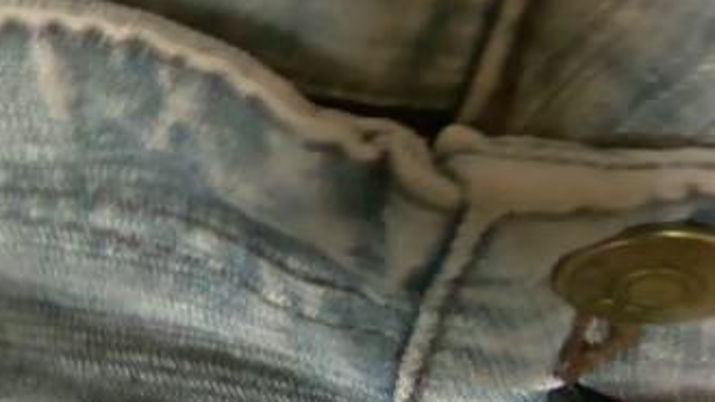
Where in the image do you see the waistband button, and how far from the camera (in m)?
[655, 274], 0.085 m

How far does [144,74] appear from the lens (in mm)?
68

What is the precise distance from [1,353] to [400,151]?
56 millimetres

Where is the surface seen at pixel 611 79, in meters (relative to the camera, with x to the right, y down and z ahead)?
(0.024, -0.012, 0.073)

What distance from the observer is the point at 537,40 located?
0.233 feet

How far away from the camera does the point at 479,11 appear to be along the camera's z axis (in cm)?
6.9

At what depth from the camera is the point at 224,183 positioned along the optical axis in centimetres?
7.5

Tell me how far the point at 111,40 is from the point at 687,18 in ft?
0.180

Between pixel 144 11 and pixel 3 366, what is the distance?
51 millimetres

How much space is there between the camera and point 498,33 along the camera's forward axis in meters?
0.070

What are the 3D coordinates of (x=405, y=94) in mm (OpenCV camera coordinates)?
(5, -11, 72)

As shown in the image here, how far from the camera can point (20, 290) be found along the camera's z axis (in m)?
0.080

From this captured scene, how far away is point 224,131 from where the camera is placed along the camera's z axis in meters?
0.071

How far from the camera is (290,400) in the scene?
0.090 metres
